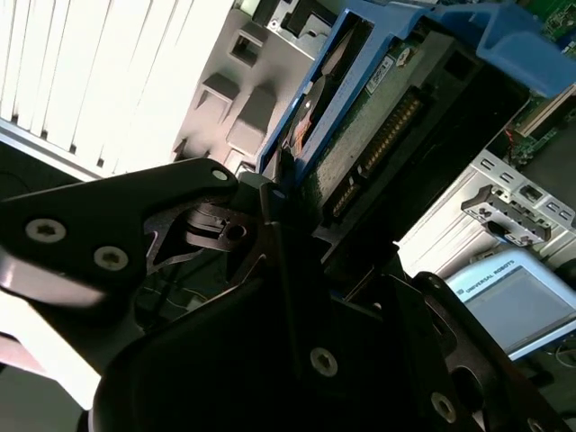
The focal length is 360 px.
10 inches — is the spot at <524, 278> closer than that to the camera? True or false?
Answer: False
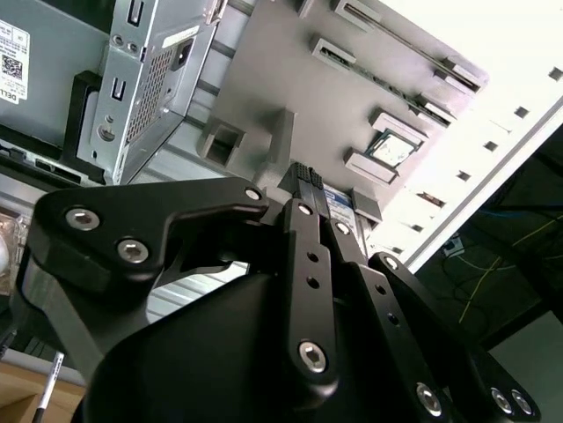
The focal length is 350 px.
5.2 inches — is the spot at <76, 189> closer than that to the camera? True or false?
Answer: True
